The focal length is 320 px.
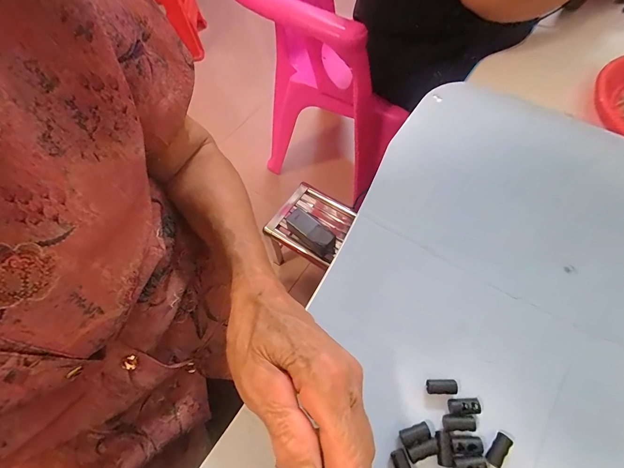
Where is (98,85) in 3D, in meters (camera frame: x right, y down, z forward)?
(-0.110, -0.077, 0.164)

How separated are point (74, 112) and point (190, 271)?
19.8 cm

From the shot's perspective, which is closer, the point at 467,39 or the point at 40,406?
the point at 40,406

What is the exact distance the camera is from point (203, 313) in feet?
1.110

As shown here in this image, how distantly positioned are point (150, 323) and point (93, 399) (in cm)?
7.1

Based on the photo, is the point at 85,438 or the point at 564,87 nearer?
the point at 85,438

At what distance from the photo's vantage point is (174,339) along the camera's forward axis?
322mm

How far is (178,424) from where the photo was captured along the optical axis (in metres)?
0.299

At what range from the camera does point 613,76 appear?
0.443 metres

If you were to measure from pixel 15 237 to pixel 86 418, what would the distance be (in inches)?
7.28

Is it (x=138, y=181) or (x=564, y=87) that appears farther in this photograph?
(x=564, y=87)

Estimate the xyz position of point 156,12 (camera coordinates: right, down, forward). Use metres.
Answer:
(-0.116, -0.165, 0.237)

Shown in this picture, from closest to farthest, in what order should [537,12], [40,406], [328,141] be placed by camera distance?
1. [40,406]
2. [537,12]
3. [328,141]

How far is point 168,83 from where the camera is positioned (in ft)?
0.827

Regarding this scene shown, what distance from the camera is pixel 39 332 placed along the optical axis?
0.173m

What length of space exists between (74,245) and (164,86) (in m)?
0.143

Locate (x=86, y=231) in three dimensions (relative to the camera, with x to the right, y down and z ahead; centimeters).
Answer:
(-12.6, -0.1, 17.7)

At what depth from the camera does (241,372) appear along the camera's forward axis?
165 millimetres

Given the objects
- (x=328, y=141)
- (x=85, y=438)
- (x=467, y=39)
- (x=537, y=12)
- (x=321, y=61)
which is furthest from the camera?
(x=328, y=141)

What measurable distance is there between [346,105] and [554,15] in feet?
1.315

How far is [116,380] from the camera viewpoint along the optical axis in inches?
10.69

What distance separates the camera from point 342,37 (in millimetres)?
567

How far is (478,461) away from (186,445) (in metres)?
0.277
